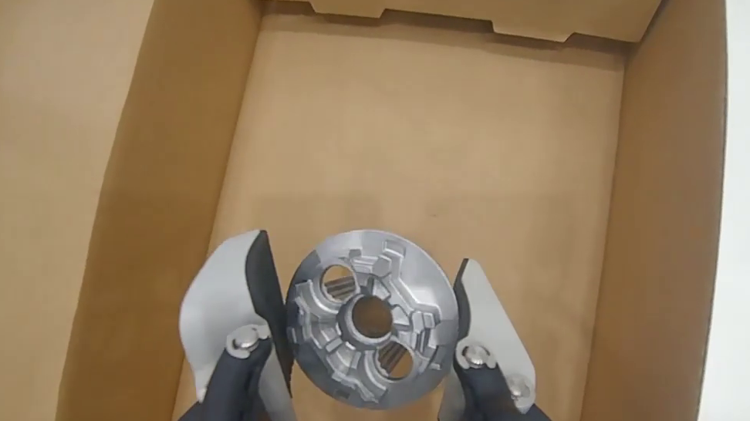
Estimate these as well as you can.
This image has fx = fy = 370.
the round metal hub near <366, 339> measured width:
2.1 in
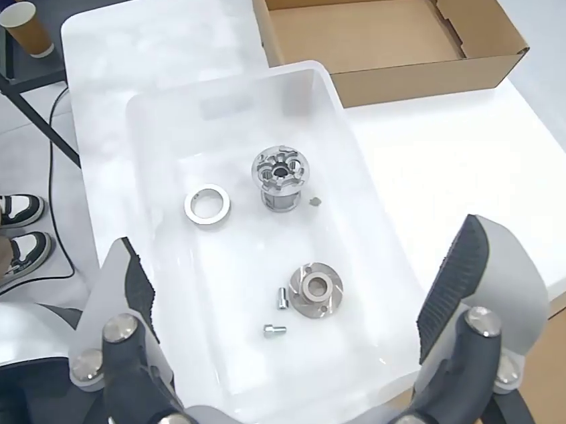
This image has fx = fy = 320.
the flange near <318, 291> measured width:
2.2 in
